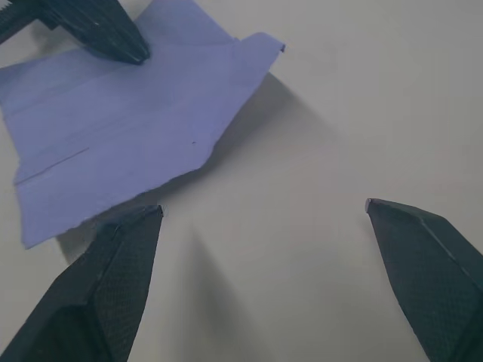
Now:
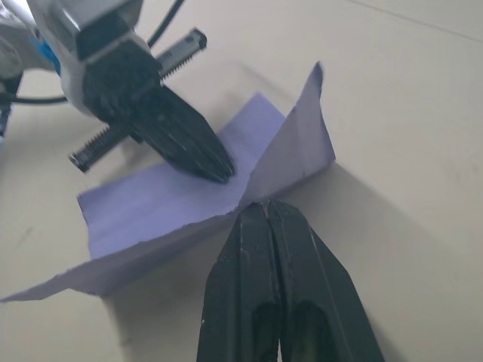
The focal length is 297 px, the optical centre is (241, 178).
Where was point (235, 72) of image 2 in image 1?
out of view
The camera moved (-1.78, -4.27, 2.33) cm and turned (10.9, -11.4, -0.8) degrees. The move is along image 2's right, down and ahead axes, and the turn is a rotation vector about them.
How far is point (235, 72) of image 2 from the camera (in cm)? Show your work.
Match in image 1: out of view, so can't triangulate
Depth ≈ 26.2 cm
